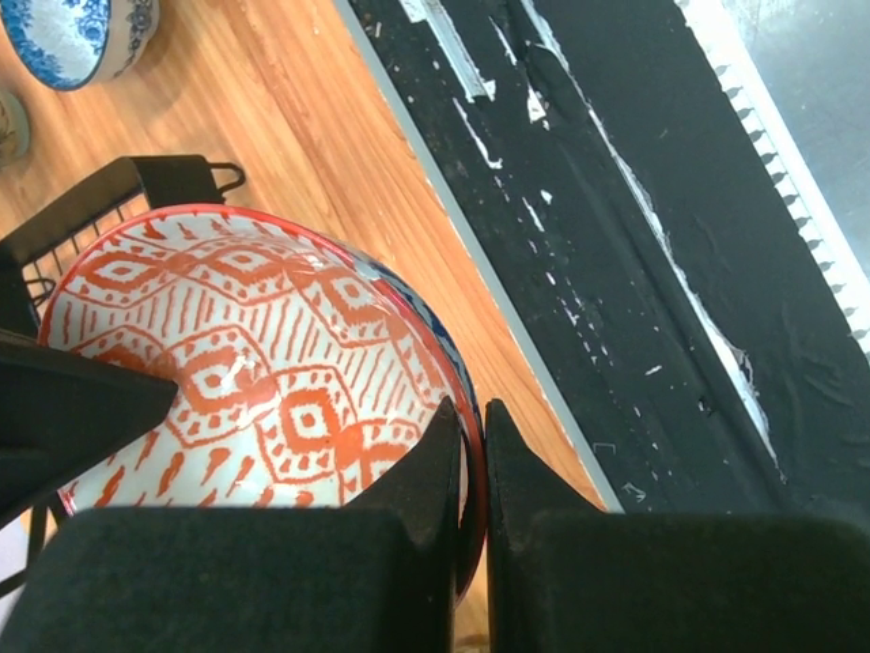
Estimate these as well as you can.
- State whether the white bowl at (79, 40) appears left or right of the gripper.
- Left
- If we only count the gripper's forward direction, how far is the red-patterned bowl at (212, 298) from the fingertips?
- 3 cm
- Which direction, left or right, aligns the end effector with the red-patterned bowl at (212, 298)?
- Left
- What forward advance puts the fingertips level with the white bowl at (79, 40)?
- 33 cm
